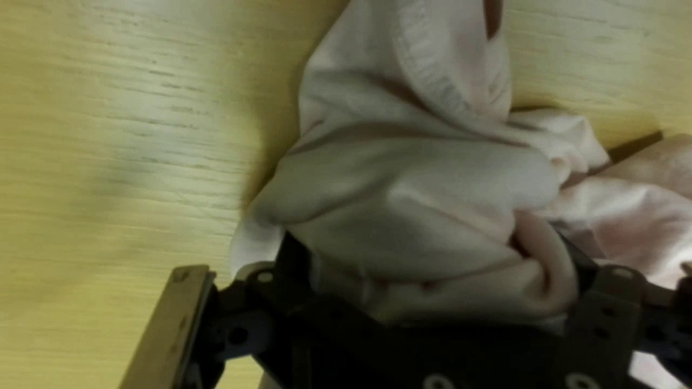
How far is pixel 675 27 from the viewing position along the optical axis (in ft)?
0.48

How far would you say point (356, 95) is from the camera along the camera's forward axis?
0.13 metres

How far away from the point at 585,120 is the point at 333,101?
3.98 inches

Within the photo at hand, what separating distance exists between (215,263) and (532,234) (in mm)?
137

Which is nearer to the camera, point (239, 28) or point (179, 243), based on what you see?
point (239, 28)

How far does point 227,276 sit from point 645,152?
195 mm

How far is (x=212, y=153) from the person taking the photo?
0.16 m

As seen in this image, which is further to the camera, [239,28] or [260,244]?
[260,244]

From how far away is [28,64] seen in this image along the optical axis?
0.13 meters

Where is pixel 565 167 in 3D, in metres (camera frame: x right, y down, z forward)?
(0.086, -0.011, 0.157)

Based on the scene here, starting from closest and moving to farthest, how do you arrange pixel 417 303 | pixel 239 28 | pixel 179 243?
pixel 417 303 < pixel 239 28 < pixel 179 243

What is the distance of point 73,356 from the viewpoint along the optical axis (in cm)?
21.3

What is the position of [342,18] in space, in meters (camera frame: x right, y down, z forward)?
(-0.002, -0.059, 0.130)

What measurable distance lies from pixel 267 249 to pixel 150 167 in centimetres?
5.7

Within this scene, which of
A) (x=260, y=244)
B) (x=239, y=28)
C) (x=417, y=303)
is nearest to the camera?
(x=417, y=303)

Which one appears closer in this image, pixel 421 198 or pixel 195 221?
pixel 421 198

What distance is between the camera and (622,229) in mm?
163

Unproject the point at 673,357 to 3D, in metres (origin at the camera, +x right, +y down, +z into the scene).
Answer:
(0.094, 0.046, 0.114)

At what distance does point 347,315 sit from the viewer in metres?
0.09

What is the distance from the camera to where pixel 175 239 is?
17.7 centimetres

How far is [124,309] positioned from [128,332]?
1.8cm

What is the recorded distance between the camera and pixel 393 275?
11.7cm

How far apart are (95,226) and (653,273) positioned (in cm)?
23.0
